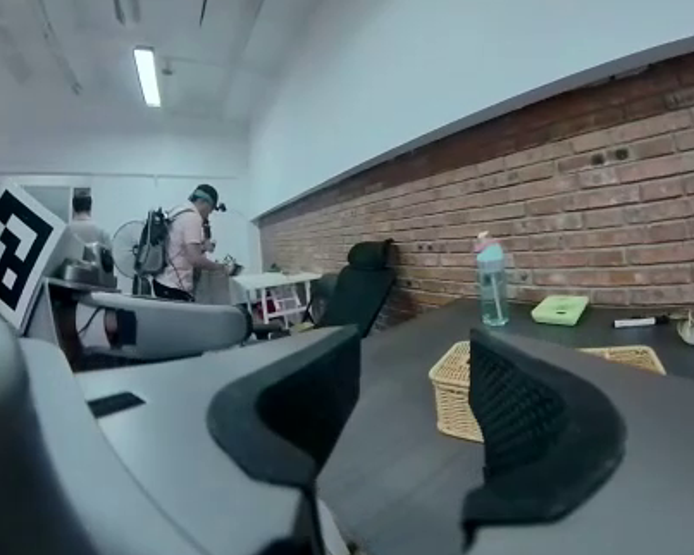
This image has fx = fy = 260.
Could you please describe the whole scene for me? This is an indoor workspace with white walls, a section of exposed brick and a ceiling light. A dark table with several items on it is in front, with the two black jaws of a gripper reaching over it. In the background there are an office chair, a white table and a couple of people, one of whom is wearing a cap and a backpack.
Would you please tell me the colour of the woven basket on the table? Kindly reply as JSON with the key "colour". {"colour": "tan"}
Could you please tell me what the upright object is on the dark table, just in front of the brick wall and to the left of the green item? It is a translucent drinking bottle.
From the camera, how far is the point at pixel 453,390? roughly 33.6 centimetres
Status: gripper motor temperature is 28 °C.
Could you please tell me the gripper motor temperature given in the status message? The gripper motor temperature is 28 °C.
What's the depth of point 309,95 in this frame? roughly 179.2 centimetres
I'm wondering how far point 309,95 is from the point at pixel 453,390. roughly 219.8 centimetres
